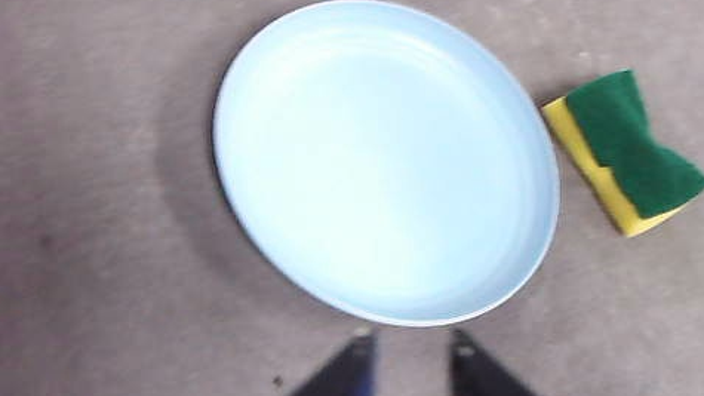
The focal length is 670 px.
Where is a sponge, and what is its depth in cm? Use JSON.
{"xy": [641, 178], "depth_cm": 44.4}
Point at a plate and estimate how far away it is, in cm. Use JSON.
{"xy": [387, 163], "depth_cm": 39.4}
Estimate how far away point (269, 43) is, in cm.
37.9
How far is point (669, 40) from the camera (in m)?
0.558
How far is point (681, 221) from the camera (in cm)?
47.6
